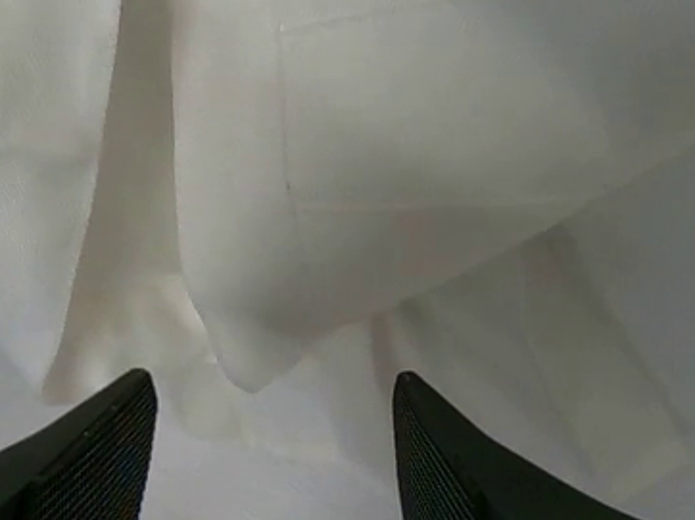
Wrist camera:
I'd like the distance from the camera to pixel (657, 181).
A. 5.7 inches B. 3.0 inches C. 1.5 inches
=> A.
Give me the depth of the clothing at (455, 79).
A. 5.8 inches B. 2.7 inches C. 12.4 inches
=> A.
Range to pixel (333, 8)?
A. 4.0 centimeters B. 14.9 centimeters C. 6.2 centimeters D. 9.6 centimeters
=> B.
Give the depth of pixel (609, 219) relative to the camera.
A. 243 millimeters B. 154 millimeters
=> B.
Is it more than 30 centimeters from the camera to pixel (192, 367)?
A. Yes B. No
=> B.
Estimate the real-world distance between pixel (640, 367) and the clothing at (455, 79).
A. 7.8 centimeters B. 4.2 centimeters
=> A.
